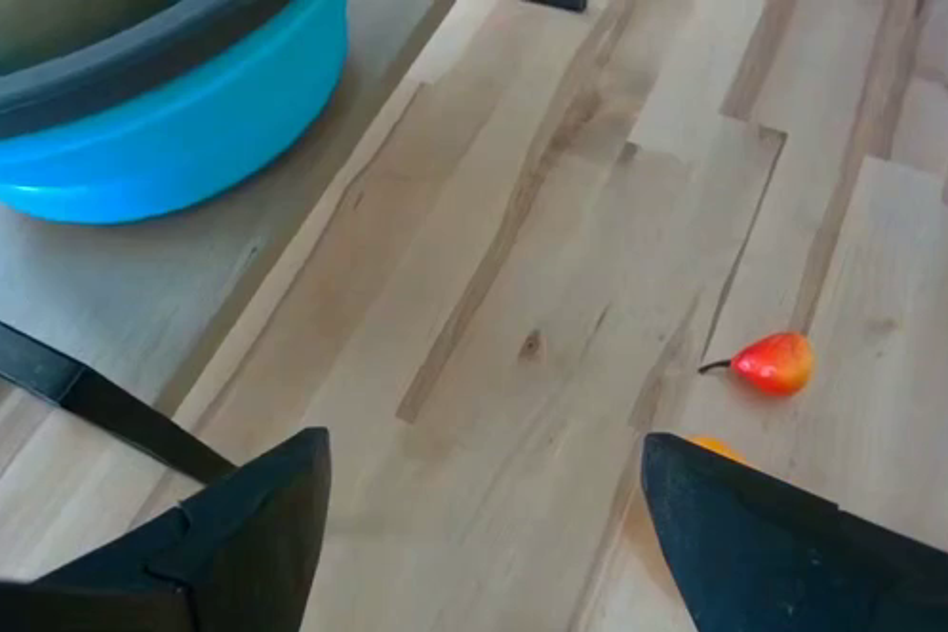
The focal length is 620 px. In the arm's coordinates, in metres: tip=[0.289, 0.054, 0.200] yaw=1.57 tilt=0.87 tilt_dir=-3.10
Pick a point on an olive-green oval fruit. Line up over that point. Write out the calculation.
Olive-green oval fruit: pixel (21, 31)
Going straight down, the gripper lands at: (480, 604)
Error right in the image ≈ -0.136 m
Error up in the image ≈ 0.140 m
Image right, in the arm's axes = (cos(yaw), sin(yaw)) = (cos(1.57), sin(1.57)) = (0.001, 1.000)
Image up, in the arm's axes = (-sin(yaw), cos(yaw)) = (-1.000, 0.001)
Move = error right × image right + error up × image up = -0.136 × (0.001, 1.000) + 0.140 × (-1.000, 0.001) = (-0.140, -0.136) m
Goal = tip + move = (0.289, 0.054) + (-0.140, -0.136) = (0.149, -0.082) m
Distance to move = √((-0.140)² + (-0.136)²) = 0.195 m
Lined up before moving (within 0.02 m)? 0.195 ≥ 0.02, so no
